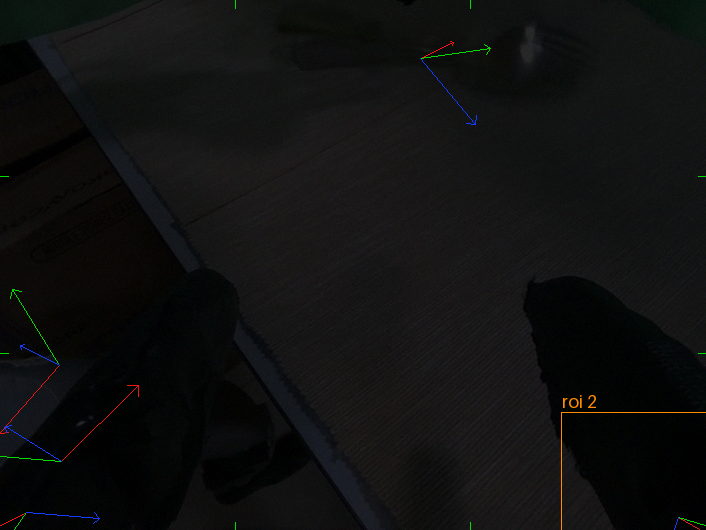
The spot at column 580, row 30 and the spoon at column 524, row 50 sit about 4.6 centimetres from each other.
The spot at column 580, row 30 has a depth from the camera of 29.3 centimetres.
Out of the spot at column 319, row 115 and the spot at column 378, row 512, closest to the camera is the spot at column 378, row 512.
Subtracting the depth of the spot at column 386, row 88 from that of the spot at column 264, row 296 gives -8.1 centimetres.
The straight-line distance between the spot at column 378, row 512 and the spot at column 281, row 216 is 13.4 centimetres.
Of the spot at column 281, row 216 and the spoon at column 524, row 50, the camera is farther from the spoon at column 524, row 50.
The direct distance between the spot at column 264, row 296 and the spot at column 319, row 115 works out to 12.5 centimetres.
